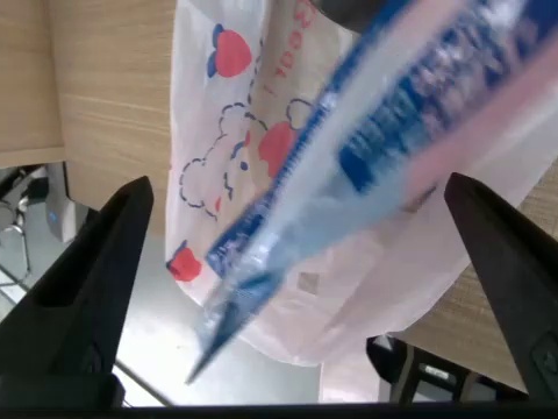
[request] hey which is further back, pixel x=556, y=378 or pixel x=194, y=33
[reply] pixel x=194, y=33
[request] Pixel x=379, y=311 — depth (m)? A rough figure will do.
[reply] roughly 0.17 m
[request] Distance of pixel x=556, y=378 relative to pixel x=435, y=272 (m)? A rough figure will do.
[reply] roughly 0.09 m
[request] Which has the lower depth value, pixel x=30, y=29 or pixel x=155, y=120?
[reply] pixel x=155, y=120
[request] What's the z-distance of pixel x=264, y=61 from the camera (m)? A rough figure will do.
[reply] roughly 0.25 m
[request] Tell me how far into the scene pixel x=435, y=272 sits, measured from the camera. I need it in m. A rough figure will do.
[reply] roughly 0.17 m
